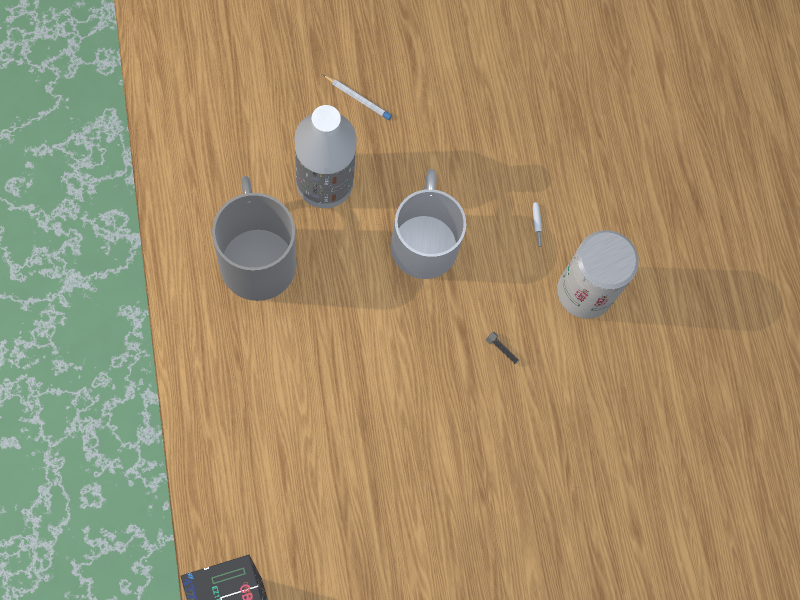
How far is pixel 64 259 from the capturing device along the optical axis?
2321mm

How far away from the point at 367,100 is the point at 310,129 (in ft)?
0.616

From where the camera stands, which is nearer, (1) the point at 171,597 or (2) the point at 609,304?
(2) the point at 609,304

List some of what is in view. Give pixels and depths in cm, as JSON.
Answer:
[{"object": "can", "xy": [597, 274], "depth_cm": 132.1}, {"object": "plug", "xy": [537, 222], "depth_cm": 145.6}]

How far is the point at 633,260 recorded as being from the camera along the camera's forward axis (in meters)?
1.328

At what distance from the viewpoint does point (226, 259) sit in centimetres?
131.1

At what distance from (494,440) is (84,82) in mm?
1387

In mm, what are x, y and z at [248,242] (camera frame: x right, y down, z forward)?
(-173, -66, 1430)

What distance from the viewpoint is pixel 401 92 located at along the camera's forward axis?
1.501m

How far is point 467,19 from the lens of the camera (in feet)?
5.037

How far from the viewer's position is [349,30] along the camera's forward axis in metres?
1.520

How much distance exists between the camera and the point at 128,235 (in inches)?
92.23

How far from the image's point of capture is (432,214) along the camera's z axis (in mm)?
1446

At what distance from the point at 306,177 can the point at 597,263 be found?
1.085ft

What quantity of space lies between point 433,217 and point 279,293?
0.654 ft

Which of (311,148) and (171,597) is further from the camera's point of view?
(171,597)

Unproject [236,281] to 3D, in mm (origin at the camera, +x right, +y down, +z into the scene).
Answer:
(-178, -20, 1362)
